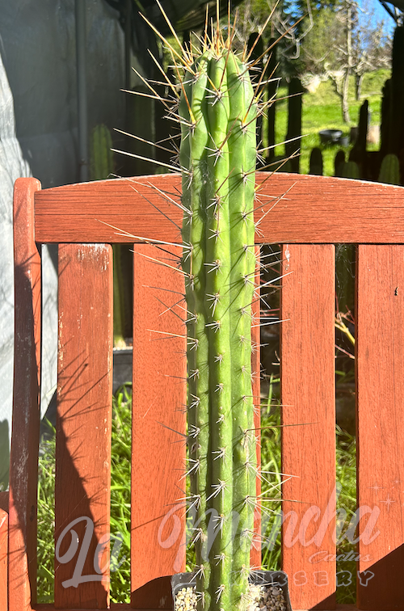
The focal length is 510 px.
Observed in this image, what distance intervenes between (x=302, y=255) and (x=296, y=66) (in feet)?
5.57

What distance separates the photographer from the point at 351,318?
222cm

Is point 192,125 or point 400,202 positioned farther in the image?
point 400,202

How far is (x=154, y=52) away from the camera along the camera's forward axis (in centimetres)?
242

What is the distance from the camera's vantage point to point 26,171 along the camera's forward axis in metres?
1.71

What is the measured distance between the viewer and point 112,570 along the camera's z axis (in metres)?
1.41

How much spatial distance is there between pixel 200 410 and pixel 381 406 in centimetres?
44

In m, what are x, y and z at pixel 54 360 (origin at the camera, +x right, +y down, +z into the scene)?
(-0.58, 0.22, 2.00)

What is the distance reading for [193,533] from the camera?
2.63 feet

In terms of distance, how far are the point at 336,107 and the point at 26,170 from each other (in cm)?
142

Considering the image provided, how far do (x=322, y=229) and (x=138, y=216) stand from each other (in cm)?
33

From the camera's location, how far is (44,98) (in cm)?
185

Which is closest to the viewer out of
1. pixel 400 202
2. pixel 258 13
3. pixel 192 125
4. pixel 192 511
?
pixel 192 125

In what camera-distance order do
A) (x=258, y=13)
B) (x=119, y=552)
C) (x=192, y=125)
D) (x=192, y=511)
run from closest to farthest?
(x=192, y=125)
(x=192, y=511)
(x=119, y=552)
(x=258, y=13)

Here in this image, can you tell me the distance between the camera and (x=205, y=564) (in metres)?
0.66

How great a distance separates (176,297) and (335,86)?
1825 millimetres

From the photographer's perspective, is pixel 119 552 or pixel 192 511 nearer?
pixel 192 511

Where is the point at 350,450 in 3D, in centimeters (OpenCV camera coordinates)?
(58, 57, 197)

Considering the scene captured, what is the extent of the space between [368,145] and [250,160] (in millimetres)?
1904

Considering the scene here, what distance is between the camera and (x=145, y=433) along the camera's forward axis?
928 mm

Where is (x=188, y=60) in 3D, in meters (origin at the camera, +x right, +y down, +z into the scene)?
(-0.02, -0.32, 0.66)

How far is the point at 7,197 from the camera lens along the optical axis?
155 cm

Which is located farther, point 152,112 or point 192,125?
point 152,112
